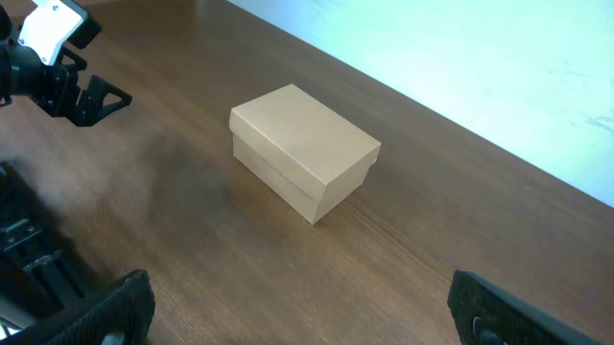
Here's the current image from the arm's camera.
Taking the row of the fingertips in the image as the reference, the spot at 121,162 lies above it.
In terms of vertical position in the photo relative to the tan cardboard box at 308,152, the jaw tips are further down.
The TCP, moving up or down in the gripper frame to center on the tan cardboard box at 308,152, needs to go 9 cm down.
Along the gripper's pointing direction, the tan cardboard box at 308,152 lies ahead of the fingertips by 34 cm.
